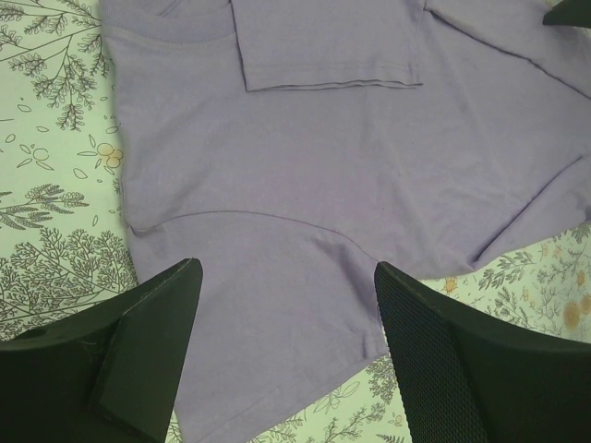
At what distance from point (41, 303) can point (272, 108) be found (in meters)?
0.214

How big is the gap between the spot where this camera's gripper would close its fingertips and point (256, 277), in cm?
13.8

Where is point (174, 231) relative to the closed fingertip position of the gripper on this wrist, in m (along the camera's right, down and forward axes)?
(-0.080, -0.013, 0.110)

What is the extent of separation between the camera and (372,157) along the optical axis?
1.104ft

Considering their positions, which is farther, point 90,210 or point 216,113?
point 216,113

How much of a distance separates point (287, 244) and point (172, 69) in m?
0.157

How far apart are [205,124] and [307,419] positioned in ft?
0.829

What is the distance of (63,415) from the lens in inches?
2.50

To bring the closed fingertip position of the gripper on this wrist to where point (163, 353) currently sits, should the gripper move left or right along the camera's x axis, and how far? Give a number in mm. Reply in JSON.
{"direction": "left", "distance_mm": 36}

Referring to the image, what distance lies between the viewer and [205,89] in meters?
0.272

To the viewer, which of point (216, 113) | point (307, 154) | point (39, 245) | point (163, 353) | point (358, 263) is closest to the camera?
point (163, 353)

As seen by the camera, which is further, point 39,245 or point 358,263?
point 358,263

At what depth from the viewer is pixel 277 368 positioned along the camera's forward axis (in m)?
0.290

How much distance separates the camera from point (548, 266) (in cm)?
46.4

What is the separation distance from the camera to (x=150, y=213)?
251 mm

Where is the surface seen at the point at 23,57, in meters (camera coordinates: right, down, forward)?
(-0.164, -0.104, 0.222)

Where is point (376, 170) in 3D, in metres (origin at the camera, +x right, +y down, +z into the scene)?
(0.082, -0.051, 0.338)

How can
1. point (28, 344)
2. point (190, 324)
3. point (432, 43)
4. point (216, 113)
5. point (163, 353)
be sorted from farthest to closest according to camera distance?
1. point (432, 43)
2. point (216, 113)
3. point (190, 324)
4. point (163, 353)
5. point (28, 344)

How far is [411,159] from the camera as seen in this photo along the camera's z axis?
0.358 metres

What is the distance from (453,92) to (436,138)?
61 mm

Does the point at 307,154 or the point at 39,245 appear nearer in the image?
the point at 39,245

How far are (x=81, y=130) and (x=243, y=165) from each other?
112mm

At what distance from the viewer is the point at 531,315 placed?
0.444 metres

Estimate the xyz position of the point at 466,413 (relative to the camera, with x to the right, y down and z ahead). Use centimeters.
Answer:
(3.6, 3.8, 7.1)

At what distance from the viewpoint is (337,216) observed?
317 millimetres

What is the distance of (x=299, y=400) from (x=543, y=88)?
491 millimetres

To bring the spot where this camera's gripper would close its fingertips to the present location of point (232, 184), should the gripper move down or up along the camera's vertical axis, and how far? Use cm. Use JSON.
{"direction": "up", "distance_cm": 4.9}
